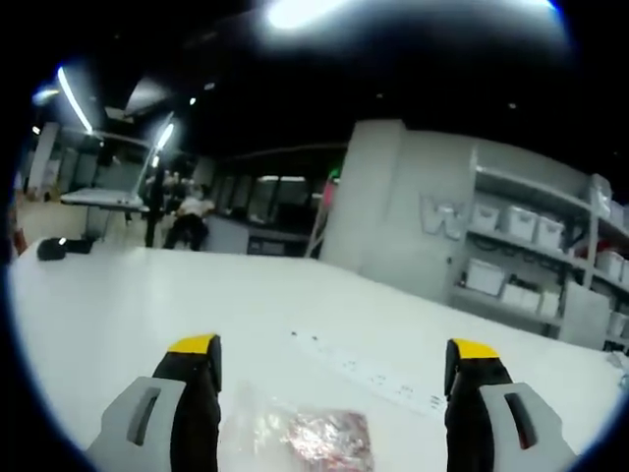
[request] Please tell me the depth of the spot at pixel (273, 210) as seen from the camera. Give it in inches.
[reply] It's roughly 136.9 in from the lens.
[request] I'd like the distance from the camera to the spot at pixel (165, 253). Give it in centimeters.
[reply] 44.7 cm from the camera.
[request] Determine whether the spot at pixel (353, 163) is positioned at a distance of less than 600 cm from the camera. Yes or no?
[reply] yes
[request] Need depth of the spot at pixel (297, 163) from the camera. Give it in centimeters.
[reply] 338.0 cm.
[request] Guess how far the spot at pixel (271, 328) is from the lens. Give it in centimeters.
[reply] About 30.0 cm from the camera.
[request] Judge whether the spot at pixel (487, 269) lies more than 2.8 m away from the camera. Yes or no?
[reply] no
